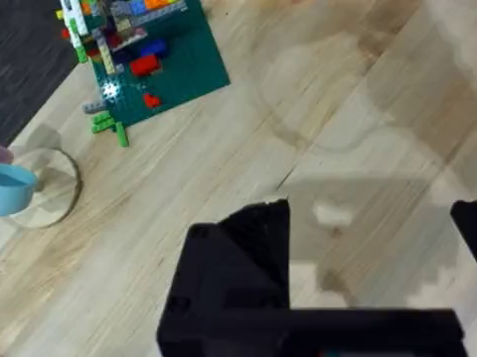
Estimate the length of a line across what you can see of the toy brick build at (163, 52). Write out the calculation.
Physical size: about 16.1 cm
Edges: (94, 72), (214, 39)
Apparent size = sqrt((214 - 94)^2 + (72 - 39)^2) = 124 px
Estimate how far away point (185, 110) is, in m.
0.450
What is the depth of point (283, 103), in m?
0.436
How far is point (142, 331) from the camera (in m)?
0.414
